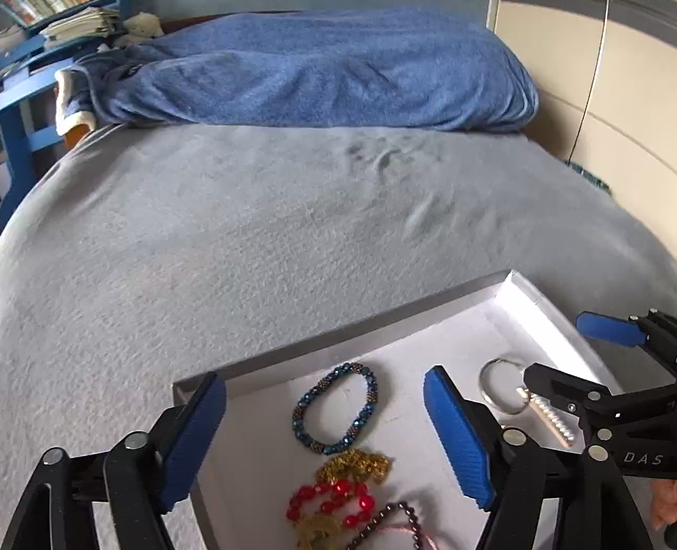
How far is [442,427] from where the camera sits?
94 millimetres

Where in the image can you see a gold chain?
[357,465]

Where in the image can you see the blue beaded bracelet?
(334, 410)

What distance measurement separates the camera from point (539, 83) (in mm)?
1180

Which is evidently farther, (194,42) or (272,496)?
(194,42)

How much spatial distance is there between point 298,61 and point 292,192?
0.51 metres

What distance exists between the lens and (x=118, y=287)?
0.26 meters

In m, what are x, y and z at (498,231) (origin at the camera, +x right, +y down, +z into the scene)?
(0.218, -0.061, 0.397)

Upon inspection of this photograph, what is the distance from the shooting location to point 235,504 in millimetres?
141

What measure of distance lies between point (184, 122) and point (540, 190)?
82.5 centimetres

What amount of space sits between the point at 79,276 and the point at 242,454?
263 millimetres

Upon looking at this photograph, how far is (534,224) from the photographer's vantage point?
1.406 feet

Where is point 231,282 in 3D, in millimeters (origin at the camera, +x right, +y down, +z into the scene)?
(-97, 7, 281)

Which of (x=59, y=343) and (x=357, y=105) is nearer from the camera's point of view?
(x=59, y=343)

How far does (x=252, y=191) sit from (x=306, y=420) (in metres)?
0.31

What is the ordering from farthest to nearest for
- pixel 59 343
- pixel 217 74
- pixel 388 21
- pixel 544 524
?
pixel 388 21 → pixel 217 74 → pixel 59 343 → pixel 544 524

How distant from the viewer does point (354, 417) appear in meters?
0.19

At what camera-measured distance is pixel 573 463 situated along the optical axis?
0.202ft

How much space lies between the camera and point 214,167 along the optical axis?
466 mm
